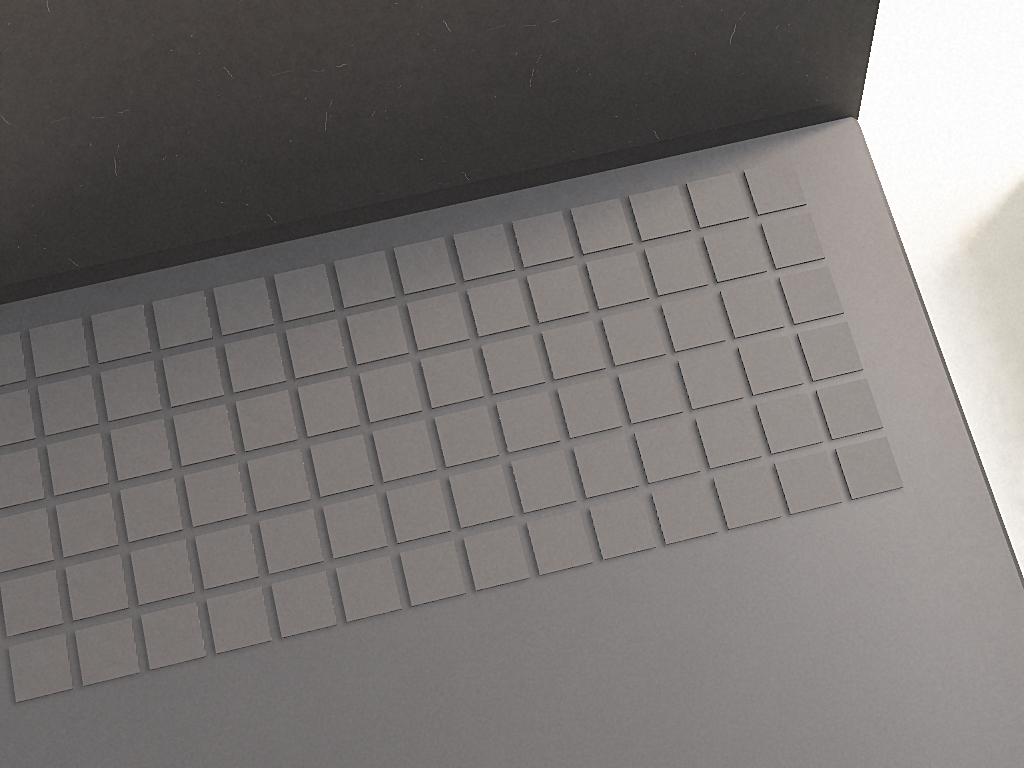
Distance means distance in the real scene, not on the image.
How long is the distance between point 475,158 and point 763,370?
0.357ft

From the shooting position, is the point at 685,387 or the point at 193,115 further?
the point at 685,387

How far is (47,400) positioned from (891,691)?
0.859ft

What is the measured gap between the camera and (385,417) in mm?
448

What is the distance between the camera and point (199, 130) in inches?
16.57

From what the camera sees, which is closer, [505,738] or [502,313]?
[505,738]

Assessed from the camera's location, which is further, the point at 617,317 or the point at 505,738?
the point at 617,317

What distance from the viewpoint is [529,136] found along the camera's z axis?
1.490 feet

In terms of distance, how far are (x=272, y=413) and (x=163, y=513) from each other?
0.04 meters

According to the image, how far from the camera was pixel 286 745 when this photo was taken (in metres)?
0.42

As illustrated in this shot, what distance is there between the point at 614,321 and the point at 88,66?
0.17 m

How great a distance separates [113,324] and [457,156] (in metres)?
0.12

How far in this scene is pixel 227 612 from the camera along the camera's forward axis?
0.43 m

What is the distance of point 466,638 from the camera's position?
1.402ft

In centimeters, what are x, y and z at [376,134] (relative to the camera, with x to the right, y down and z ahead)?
(-4.0, -7.3, 43.8)

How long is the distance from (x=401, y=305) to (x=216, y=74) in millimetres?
93

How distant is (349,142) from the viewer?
43.8cm

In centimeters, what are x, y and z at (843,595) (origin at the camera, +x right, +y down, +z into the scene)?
(9.6, 6.1, 43.2)

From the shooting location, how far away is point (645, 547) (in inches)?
17.14

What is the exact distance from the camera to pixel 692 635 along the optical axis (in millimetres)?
428

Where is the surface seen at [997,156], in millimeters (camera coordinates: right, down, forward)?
(160, -75, 492)
